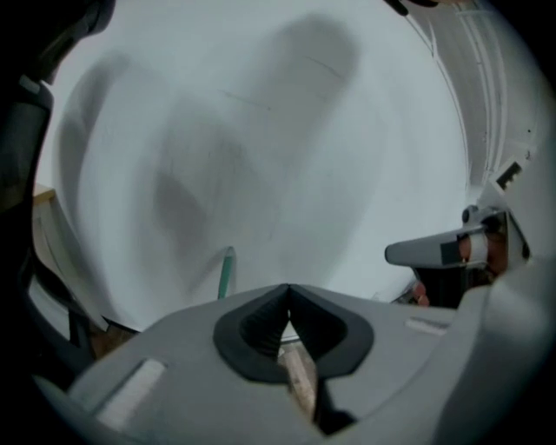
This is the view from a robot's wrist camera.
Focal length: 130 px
Query: Based on this photo, what's the distance between the surface at (205,130) and the surface at (401,202)? Roughly is fine.
Result: 676 mm
Query: Based on this photo, what's the distance between the surface at (215,263) and the surface at (202,229)? Roughly is fine.
Result: 97 mm
Query: Based on this photo, what's the distance between the surface at (248,136) and the surface at (367,202)? Roughly is fine.
Result: 372 mm
Query: The surface at (205,130) — depth? Roughly is fine.
Result: 195 mm
